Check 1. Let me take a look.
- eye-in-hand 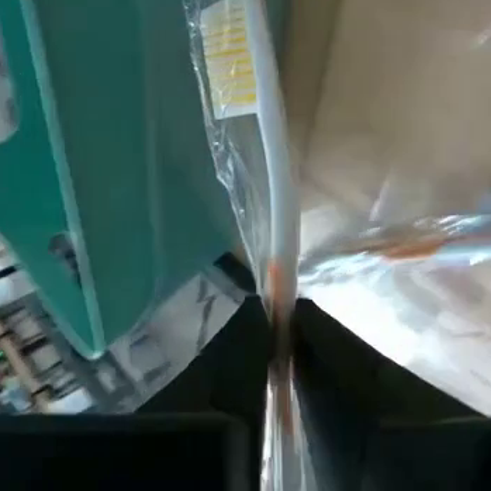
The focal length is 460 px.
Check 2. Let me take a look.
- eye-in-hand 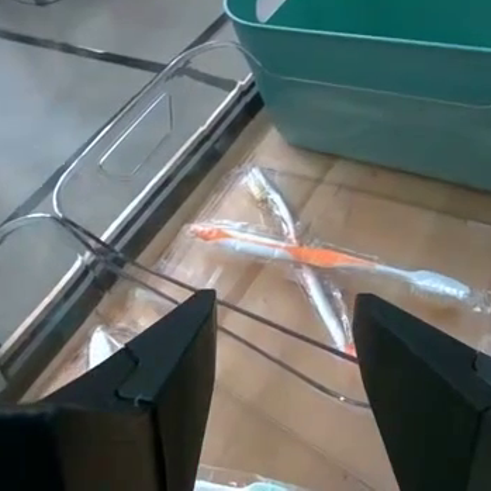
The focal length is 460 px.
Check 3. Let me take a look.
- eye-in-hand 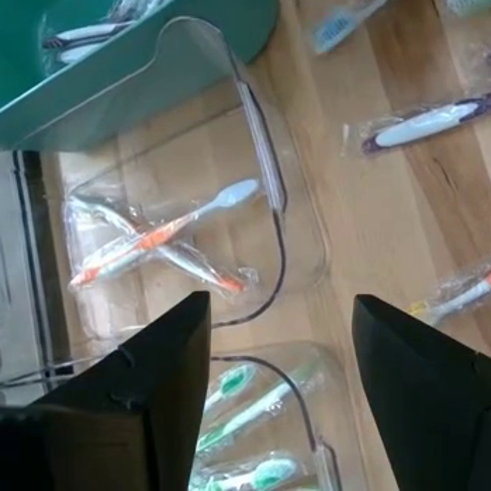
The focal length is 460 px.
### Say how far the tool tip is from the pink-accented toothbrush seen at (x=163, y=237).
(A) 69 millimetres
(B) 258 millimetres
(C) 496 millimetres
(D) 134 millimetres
B

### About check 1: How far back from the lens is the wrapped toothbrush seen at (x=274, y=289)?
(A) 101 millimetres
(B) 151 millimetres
A

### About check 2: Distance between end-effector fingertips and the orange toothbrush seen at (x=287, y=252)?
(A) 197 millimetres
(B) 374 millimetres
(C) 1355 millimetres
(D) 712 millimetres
A

